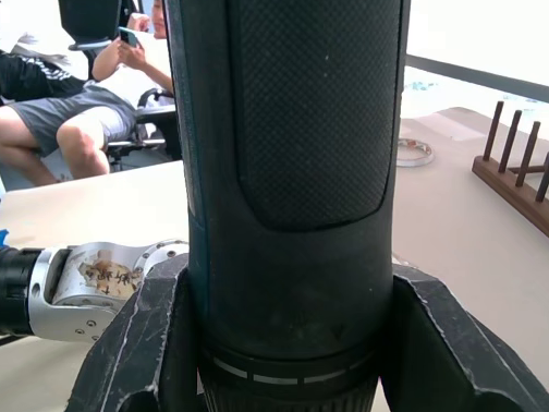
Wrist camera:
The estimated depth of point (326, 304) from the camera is 7.0 centimetres.
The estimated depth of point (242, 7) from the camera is 5.6 centimetres.
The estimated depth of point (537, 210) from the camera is 47.0 centimetres.
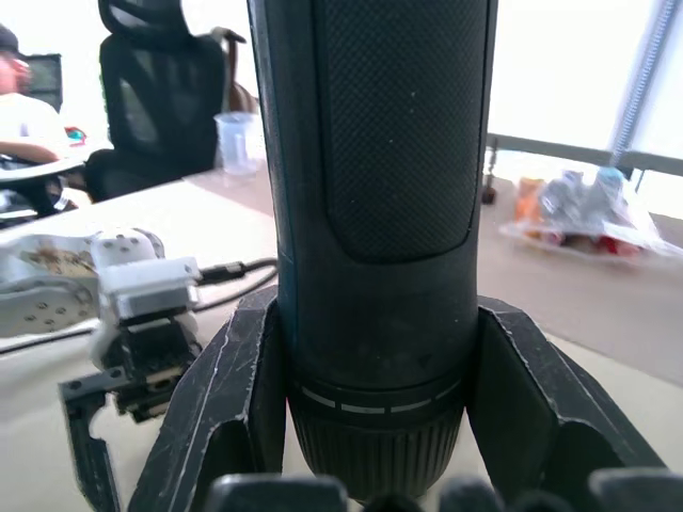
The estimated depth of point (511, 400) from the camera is 6.7 centimetres.
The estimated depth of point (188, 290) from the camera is 24.3 centimetres.
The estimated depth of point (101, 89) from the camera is 115.6 centimetres.
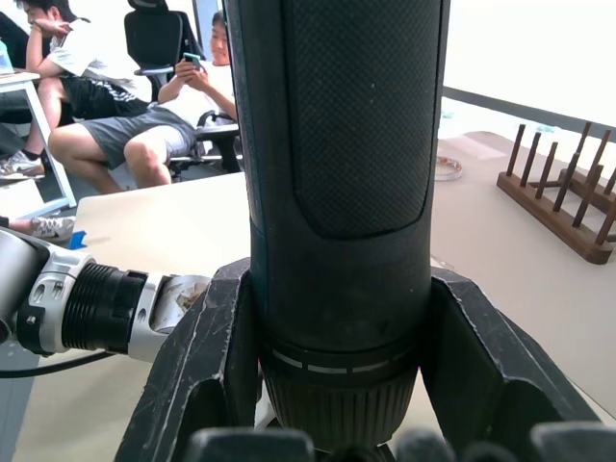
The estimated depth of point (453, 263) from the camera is 41.8 centimetres.
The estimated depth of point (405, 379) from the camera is 8.1 centimetres.
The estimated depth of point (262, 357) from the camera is 8.5 centimetres.
